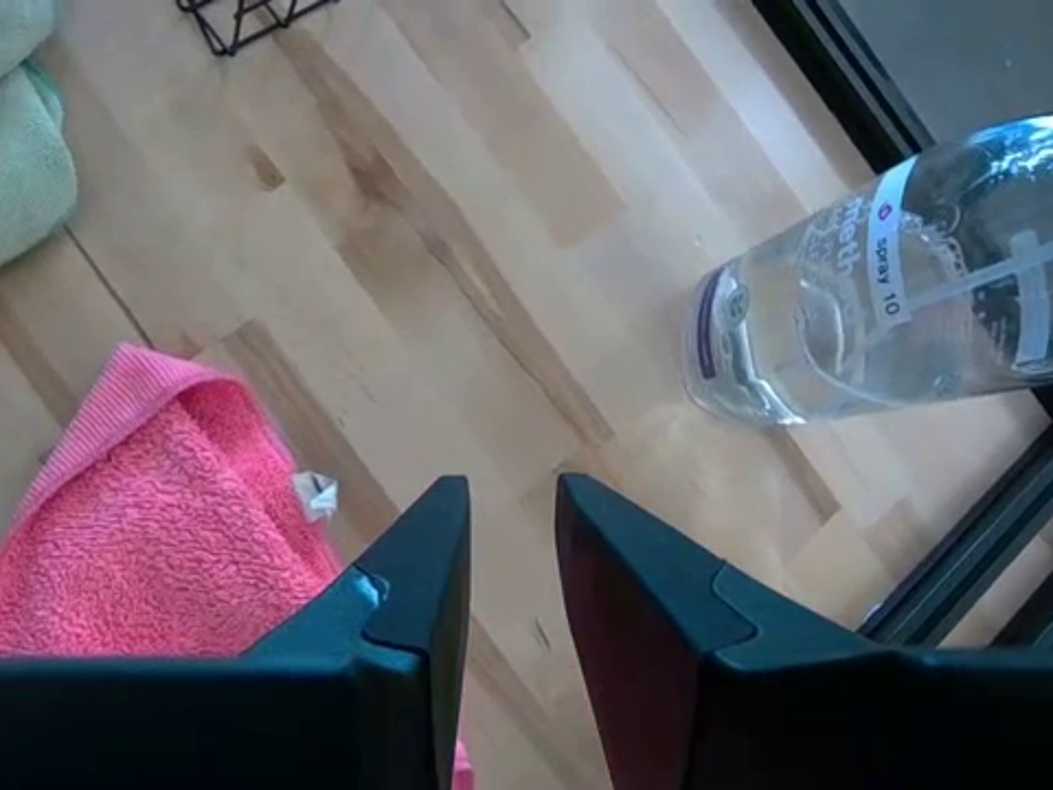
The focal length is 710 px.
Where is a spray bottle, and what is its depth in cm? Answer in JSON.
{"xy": [926, 264], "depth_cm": 21.3}
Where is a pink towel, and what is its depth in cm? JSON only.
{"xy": [161, 551], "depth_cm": 25.0}
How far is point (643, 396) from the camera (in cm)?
33.9
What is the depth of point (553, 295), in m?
0.337
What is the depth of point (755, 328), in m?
0.293
